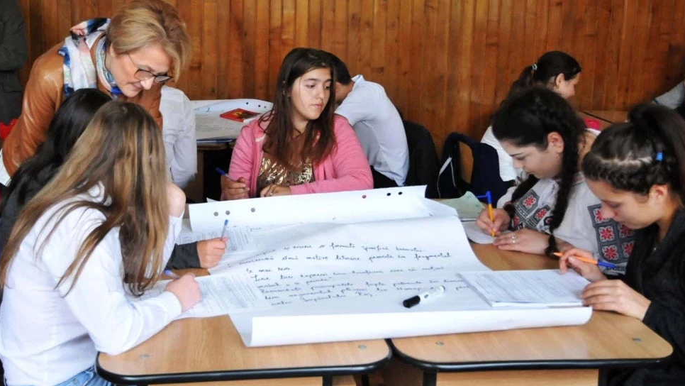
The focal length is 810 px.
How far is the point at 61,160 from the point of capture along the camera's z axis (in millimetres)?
1905

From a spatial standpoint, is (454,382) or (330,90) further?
(330,90)

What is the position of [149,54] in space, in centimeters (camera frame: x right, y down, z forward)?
(-54, -39, 226)

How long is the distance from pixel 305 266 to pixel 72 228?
1.89 feet

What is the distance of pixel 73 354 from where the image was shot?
5.57ft

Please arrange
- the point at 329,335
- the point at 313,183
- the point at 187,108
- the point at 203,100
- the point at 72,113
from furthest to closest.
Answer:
1. the point at 203,100
2. the point at 187,108
3. the point at 313,183
4. the point at 72,113
5. the point at 329,335

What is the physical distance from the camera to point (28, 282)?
5.44ft

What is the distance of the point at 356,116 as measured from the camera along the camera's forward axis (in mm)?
3713

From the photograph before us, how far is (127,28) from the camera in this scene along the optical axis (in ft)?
7.30

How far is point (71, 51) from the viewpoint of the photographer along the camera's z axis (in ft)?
7.74

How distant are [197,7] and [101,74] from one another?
7.38 ft

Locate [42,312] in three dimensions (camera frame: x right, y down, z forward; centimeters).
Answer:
(-62, 25, 166)

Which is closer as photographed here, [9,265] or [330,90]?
[9,265]

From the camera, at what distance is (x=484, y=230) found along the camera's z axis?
2350 millimetres

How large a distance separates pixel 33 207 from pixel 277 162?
1.25 metres

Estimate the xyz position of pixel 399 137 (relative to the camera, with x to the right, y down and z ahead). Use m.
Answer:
(0.26, -0.26, 3.74)

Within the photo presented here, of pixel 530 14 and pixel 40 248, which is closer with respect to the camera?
pixel 40 248

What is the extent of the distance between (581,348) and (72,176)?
108 centimetres

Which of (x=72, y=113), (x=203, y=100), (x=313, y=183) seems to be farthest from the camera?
(x=203, y=100)

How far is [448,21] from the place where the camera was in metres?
4.75

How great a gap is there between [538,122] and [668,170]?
0.52 meters

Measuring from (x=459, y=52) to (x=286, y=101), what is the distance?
85.8 inches

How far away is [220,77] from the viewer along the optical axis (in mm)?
4620
